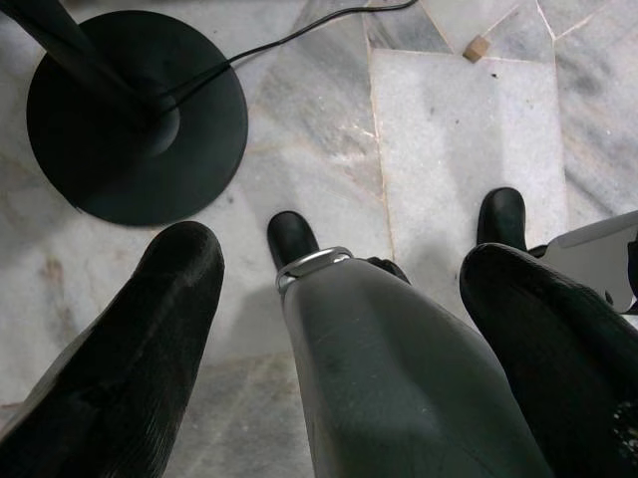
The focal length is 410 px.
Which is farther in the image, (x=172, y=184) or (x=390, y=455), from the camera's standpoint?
(x=172, y=184)

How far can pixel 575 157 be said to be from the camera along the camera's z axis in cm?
64.0

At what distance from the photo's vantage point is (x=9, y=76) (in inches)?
21.88

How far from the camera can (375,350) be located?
0.12 meters

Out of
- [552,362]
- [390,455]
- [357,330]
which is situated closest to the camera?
[552,362]

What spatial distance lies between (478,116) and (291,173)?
11.93 inches

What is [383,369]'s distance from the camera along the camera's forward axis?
11.1 cm

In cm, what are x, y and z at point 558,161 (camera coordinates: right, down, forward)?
(37.3, -12.5, 63.8)

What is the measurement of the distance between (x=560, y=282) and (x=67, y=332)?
0.69 metres

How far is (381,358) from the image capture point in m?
0.12

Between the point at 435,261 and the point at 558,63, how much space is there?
0.37 meters

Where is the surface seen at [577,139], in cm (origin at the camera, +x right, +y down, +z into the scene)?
(40.4, -16.0, 63.8)

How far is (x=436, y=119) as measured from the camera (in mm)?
618

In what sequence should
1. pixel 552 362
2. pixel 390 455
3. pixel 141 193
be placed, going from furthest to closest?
pixel 141 193, pixel 390 455, pixel 552 362

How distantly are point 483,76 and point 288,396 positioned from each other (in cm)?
58.1

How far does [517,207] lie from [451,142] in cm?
14.3

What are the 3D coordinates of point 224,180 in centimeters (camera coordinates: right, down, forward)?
(-14.5, -8.7, 58.6)

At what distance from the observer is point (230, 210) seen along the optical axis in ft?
1.97

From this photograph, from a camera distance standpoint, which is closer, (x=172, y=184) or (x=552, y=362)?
(x=552, y=362)

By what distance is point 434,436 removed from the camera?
0.288 ft

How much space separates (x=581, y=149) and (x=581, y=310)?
0.70 metres

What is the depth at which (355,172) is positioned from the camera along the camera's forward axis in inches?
24.19
